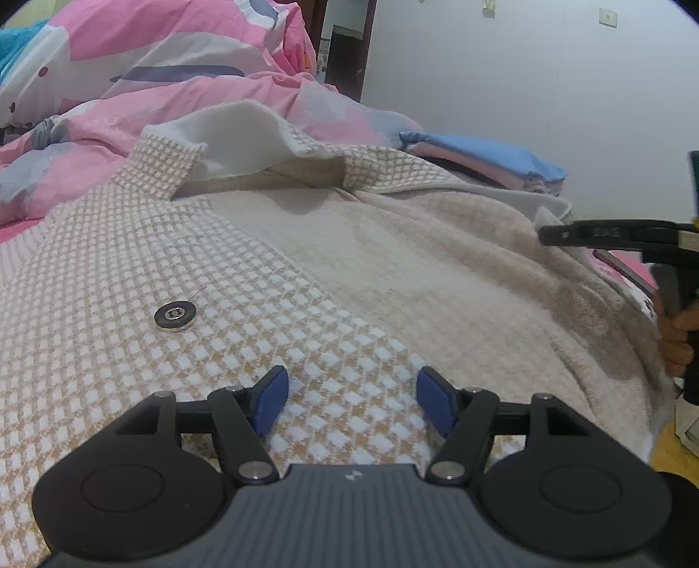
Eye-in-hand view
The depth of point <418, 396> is 136 mm.
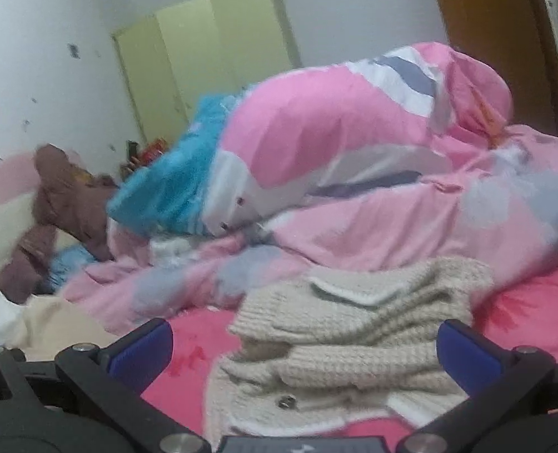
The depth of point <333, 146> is 902 mm.
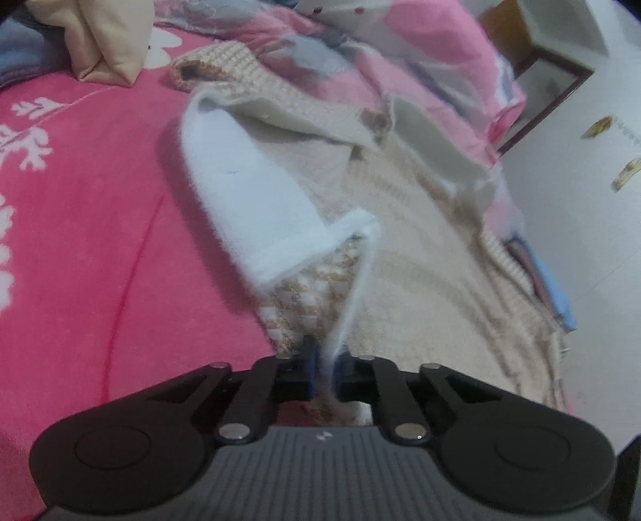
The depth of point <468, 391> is 78 mm.
